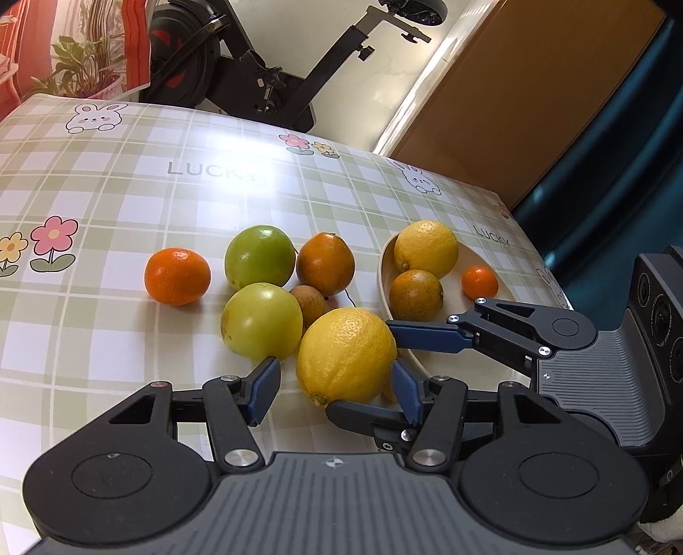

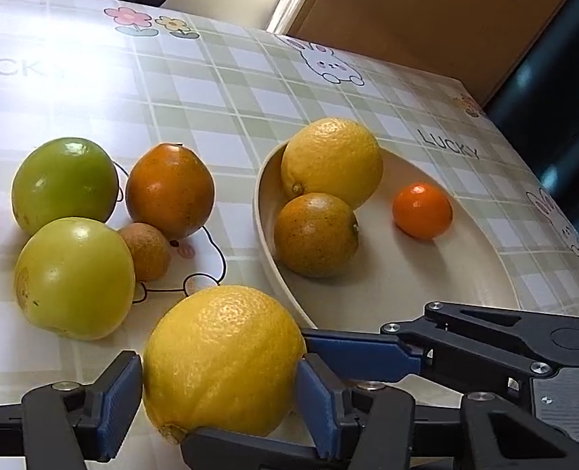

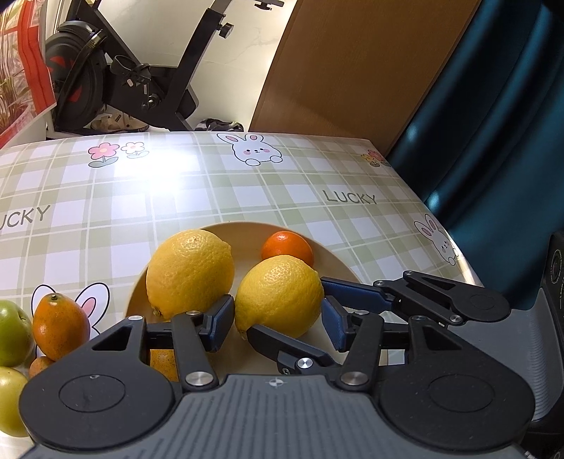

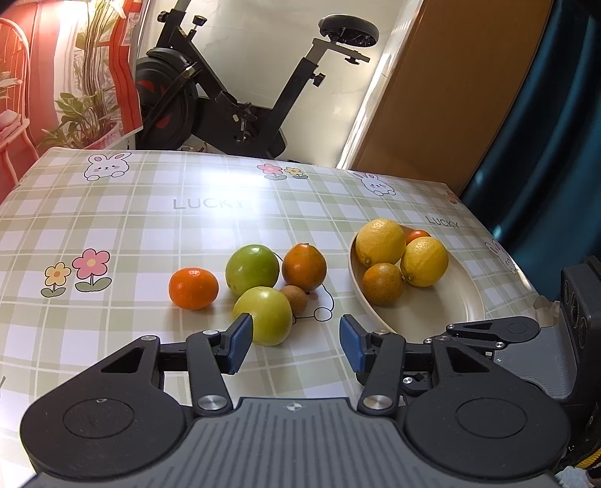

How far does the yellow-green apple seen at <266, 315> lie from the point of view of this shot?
19.7 cm

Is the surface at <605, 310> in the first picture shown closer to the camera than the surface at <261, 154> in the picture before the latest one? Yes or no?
no

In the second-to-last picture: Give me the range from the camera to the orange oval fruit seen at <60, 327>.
10.9 cm

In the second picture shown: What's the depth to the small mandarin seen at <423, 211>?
32.0 cm

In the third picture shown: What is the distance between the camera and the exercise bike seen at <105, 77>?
70.1 cm

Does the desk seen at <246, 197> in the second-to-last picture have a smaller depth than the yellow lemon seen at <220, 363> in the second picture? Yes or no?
no

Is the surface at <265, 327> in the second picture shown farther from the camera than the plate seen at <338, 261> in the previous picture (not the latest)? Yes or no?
no

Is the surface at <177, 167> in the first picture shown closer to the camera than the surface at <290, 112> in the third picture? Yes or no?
yes

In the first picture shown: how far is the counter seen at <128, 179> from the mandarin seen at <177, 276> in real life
13.6 cm

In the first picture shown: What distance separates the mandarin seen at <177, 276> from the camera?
16.6 cm

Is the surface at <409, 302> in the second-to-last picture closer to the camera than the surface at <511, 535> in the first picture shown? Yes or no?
no

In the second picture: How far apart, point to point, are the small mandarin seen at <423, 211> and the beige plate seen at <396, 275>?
4.7 cm

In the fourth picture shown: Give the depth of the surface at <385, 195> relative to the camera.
47.8 cm

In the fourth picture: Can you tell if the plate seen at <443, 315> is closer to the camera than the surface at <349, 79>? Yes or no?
yes

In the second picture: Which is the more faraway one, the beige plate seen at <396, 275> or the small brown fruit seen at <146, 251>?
the beige plate

